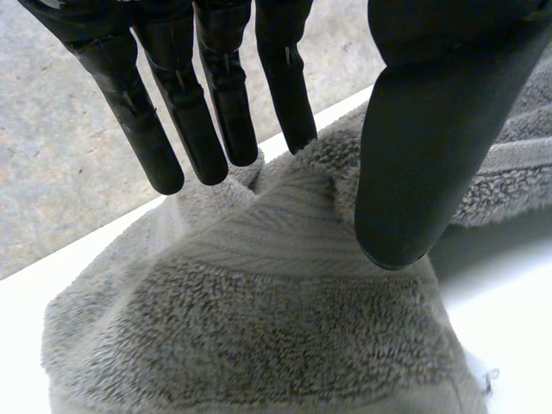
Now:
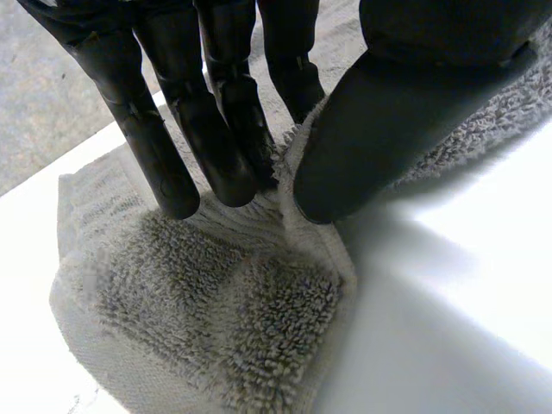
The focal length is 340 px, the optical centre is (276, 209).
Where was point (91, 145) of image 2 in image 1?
[93, 240]
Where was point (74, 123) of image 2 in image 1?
[81, 216]
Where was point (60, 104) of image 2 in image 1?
[71, 197]
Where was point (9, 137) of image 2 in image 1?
[12, 227]
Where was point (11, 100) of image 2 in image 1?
[24, 191]
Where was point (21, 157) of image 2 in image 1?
[20, 247]
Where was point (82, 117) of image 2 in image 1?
[90, 211]
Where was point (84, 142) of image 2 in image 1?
[87, 236]
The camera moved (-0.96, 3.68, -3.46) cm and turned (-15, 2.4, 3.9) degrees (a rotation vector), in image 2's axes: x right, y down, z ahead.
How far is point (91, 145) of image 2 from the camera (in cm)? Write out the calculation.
Same point in image 1: (93, 240)
Lens distortion: small
Corrected for the turn = (93, 240) rotated by (15, -2.4, -3.9) degrees = (73, 163)
Parallax in x = 73 - 91 = -18 px
Pixels from centre = 73 - 276 = -203 px
Depth = (focal length · move right - pixels from centre · move ahead) / parallax = (340 · (-0.96) - (-203) · (-3.46)) / (-18) = (-326.4 - 702.38) / (-18) = -1028.78 / (-18) = 57.2 cm
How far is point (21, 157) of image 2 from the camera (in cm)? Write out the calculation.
Same point in image 1: (20, 247)
Lens distortion: small
Corrected for the turn = (20, 247) rotated by (15, -2.4, -3.9) degrees = (-2, 176)
Parallax in x = -2 - 21 = -23 px
Pixels from centre = -2 - 276 = -278 px
Depth = (focal length · move right - pixels from centre · move ahead) / parallax = (340 · (-0.96) - (-278) · (-3.46)) / (-23) = (-326.4 - 961.88) / (-23) = -1288.28 / (-23) = 56.0 cm
